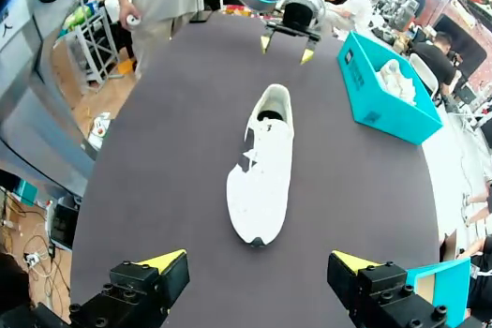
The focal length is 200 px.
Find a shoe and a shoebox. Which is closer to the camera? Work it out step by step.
Shoe: pixel (259, 179), depth ≈ 31.7 cm
Shoebox: pixel (380, 111), depth ≈ 43.7 cm
Depths: 31.7 < 43.7
Answer: shoe
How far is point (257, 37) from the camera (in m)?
0.60
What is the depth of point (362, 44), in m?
0.55
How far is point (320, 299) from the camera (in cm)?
32.0
